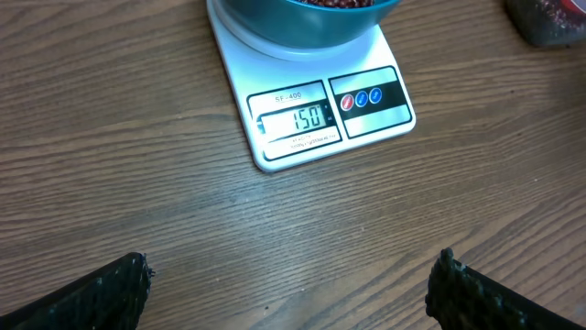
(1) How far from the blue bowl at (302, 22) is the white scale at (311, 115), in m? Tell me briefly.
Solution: Around 0.078 meters.
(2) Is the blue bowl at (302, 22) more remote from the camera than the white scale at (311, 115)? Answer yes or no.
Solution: No
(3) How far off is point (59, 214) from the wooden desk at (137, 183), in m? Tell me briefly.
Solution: The distance is about 0.054 meters.
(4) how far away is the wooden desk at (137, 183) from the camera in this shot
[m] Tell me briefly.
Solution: Depth: 0.223 meters.
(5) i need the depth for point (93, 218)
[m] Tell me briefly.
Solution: 0.211 meters.
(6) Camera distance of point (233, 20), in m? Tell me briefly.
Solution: Looks like 0.232 meters.
